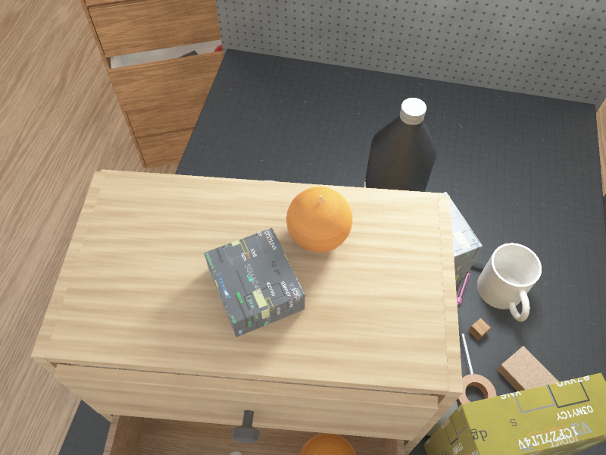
i need the depth for the box seen at (x=254, y=281)
I need it in cm.
=> about 51.3 centimeters
distance camera pixel (x=150, y=109)
I need it in cm.
=> about 165.3 centimeters
Between the cube seen at (x=479, y=328) and pixel (x=404, y=344), which is further from where the shot was taken?
=> the cube seen at (x=479, y=328)
how far away is the mug seen at (x=513, y=271) from the camera in this shot
I need it in cm.
=> about 90.4 centimeters
Tell which is farther away: pixel (x=205, y=416) or pixel (x=493, y=277).
=> pixel (x=493, y=277)
Say the depth of pixel (x=407, y=81). I need it in cm.
=> about 114.7 centimeters
the camera and pixel (x=281, y=328) less than 30 centimeters apart? (Y/N)
=> N
